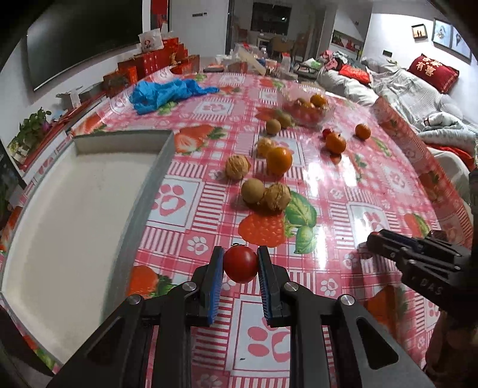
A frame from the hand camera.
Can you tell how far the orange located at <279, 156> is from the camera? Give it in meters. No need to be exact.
Approximately 0.21 meters.
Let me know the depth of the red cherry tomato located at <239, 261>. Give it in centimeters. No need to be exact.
I'd estimate 11 centimeters.
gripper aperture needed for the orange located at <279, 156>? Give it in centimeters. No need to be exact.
About 3 centimeters across.
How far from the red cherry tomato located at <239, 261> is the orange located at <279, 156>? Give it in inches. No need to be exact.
The distance is about 6 inches.
